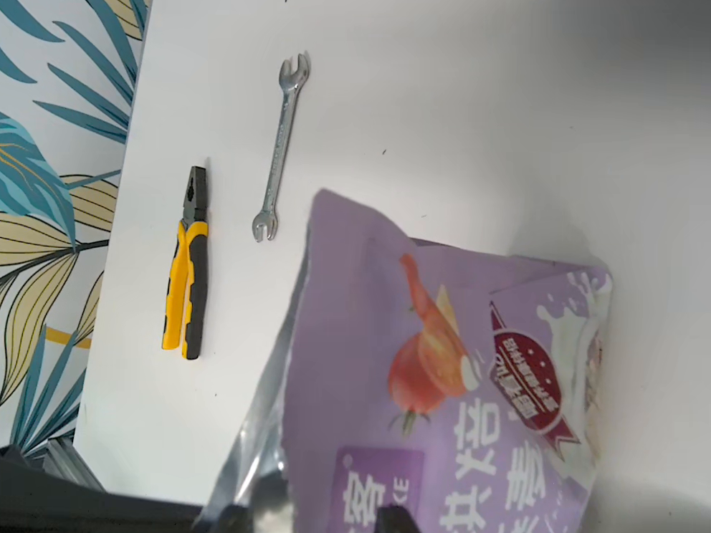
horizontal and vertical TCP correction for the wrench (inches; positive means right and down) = [-0.8, -1.2]
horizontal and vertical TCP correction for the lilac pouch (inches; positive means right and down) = [1.1, -0.1]
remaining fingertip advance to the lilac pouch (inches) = 1.3
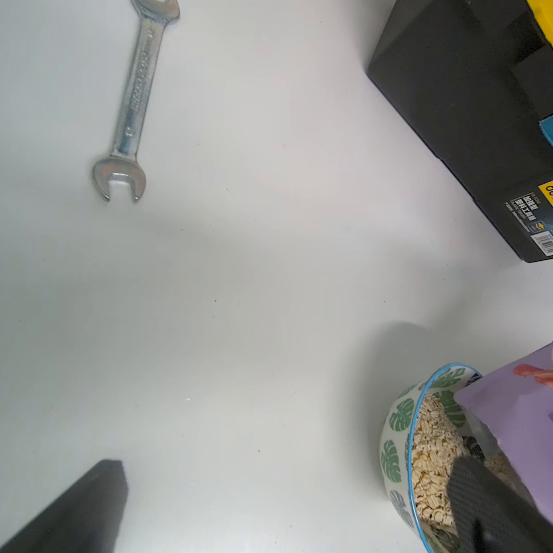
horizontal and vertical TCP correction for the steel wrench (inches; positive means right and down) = [-3.6, -2.1]
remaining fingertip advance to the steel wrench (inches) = 5.2
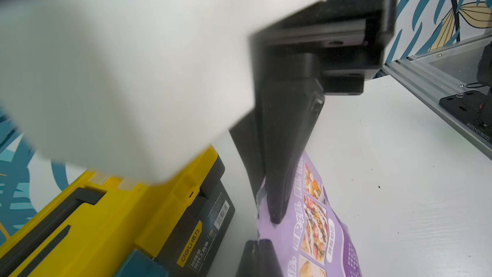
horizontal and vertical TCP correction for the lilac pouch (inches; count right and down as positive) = [1.6, 1.7]
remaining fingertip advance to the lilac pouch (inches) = 1.0
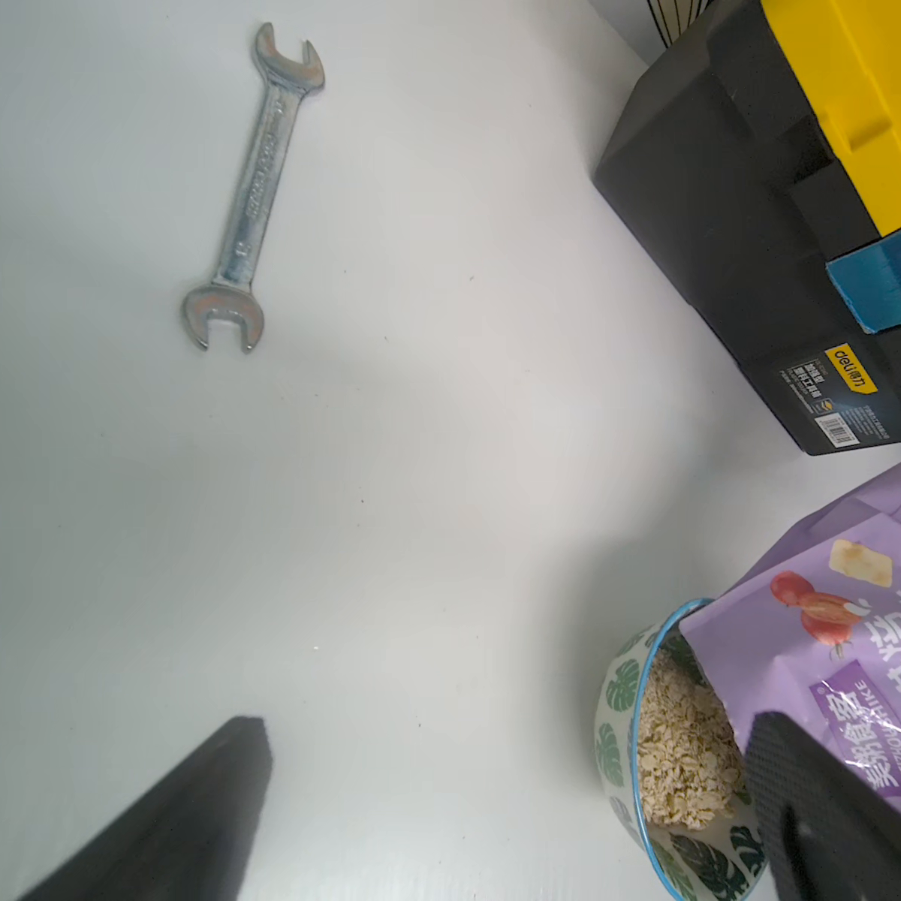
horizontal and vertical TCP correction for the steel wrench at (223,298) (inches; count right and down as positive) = [-4.2, -2.0]
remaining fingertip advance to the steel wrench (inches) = 5.1
